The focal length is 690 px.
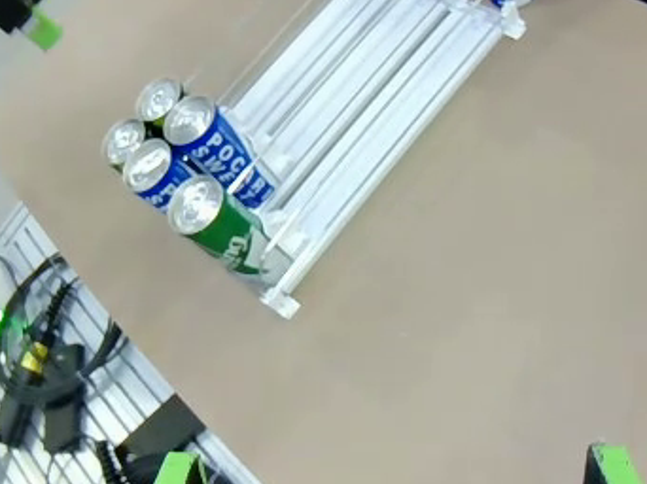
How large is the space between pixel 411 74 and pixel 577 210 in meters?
0.232

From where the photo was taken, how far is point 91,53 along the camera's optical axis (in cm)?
95.3

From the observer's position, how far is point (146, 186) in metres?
0.583

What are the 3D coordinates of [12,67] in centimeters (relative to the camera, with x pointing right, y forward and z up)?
(-135.8, 270.6, 74.3)

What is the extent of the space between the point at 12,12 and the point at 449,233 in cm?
41.4

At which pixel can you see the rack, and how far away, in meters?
(354, 61), 0.728 meters

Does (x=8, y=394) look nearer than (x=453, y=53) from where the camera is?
No

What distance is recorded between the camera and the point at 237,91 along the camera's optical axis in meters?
0.787

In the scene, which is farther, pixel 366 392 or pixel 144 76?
pixel 144 76

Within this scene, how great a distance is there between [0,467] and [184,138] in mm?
646

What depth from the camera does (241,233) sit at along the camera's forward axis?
1.876 feet

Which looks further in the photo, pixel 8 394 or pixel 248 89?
pixel 8 394

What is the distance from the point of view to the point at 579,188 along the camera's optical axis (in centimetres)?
57.2

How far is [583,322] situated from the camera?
526mm

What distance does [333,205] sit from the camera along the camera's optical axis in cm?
66.3

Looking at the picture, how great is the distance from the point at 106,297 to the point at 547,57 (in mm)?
535

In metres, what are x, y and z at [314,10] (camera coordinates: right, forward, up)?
(-0.015, 0.793, 0.277)

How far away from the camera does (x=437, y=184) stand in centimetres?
63.2
